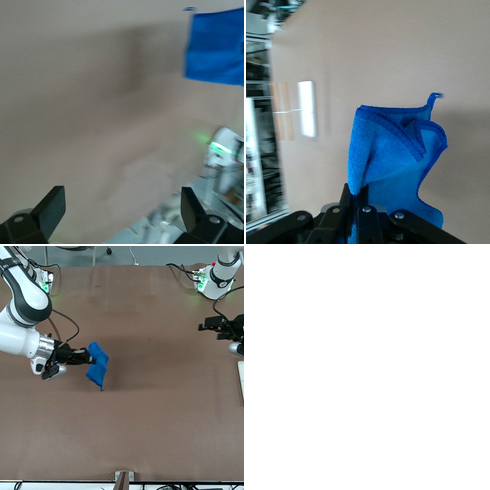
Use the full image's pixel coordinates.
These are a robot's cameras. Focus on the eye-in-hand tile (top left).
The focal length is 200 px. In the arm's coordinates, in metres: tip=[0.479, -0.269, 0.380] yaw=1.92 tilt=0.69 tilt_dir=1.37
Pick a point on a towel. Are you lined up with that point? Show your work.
Towel: at (220, 46)
Where the gripper would land if lowered vertically: (33, 95)
Error right in the picture: about 0.359 m
Error up in the picture: about 0.099 m
Picture right, in the arm's axes = (cos(yaw), sin(yaw)) = (cos(1.92), sin(1.92)) = (-0.342, 0.940)
Picture up, in the arm's axes = (-sin(yaw), cos(yaw)) = (-0.940, -0.342)
Move = error right * picture right + error up * picture up = 0.359 * (-0.342, 0.940) + 0.099 * (-0.940, -0.342) = (-0.216, 0.304) m
Goal = tip + move = (0.479, -0.269) + (-0.216, 0.304) = (0.263, 0.035) m
Length of the move = sqrt((-0.216)^2 + 0.304^2) = 0.373 m
Lined up (within 0.02 m)? 0.373 >= 0.02, so no
